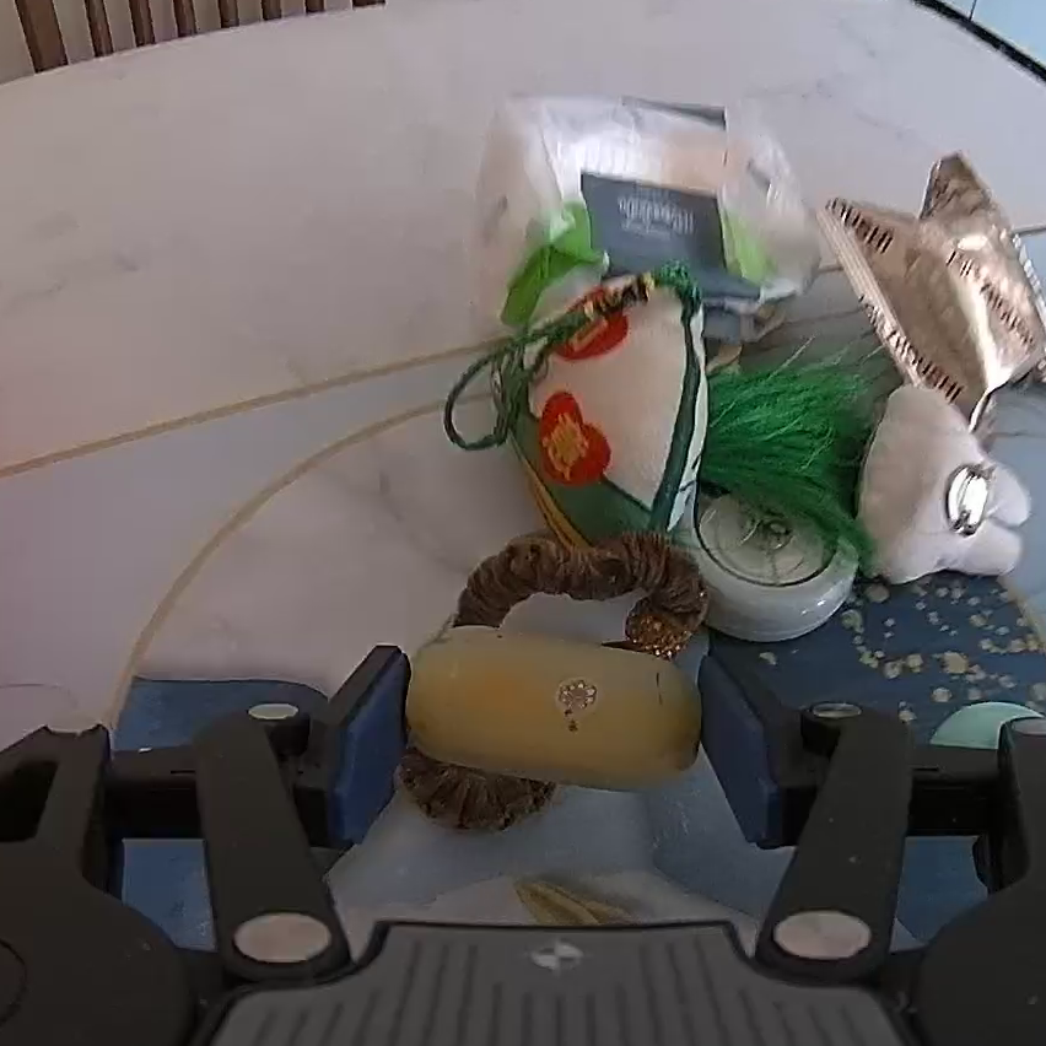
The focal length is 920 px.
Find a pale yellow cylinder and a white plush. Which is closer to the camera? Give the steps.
Pale yellow cylinder: at (491, 701), depth ≈ 14.4 cm
White plush: at (921, 441), depth ≈ 23.2 cm
Comparison: 14.4 < 23.2
Closer: pale yellow cylinder
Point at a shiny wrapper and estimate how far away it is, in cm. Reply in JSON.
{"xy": [955, 302], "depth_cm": 26.1}
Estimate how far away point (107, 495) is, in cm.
24.7
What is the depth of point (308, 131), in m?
0.382
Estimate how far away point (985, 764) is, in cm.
9.0
